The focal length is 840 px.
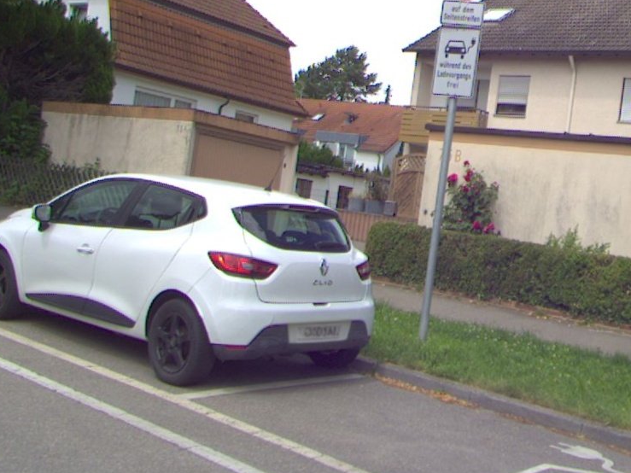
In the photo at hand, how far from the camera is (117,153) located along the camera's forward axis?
20.6 meters

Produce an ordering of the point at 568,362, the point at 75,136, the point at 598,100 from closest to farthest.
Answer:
the point at 568,362 < the point at 75,136 < the point at 598,100

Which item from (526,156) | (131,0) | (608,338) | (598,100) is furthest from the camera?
(131,0)

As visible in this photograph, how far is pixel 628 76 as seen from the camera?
22827mm

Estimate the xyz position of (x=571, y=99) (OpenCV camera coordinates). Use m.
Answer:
(7.52, -3.90, 23.91)

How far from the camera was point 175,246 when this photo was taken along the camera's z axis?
656 cm

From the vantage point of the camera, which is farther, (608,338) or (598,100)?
(598,100)

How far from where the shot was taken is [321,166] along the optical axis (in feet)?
119

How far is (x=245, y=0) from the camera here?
3581 cm

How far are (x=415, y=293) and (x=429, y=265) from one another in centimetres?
46

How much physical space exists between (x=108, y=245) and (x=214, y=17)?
26669 mm

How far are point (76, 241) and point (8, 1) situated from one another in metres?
14.6

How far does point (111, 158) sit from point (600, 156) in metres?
12.3

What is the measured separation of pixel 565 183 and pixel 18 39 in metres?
14.5

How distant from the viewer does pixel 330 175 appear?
37018mm

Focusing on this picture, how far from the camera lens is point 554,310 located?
36.0 ft

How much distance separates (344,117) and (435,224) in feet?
195

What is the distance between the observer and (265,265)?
6.27 m

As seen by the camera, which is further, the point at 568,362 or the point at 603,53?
the point at 603,53

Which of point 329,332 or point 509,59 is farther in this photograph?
point 509,59

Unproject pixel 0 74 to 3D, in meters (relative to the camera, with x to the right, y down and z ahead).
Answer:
(-7.34, -3.77, 22.21)

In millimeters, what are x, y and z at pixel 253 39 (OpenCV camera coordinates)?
(-2319, -7436, 34060)

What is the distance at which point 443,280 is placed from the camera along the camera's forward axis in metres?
12.3
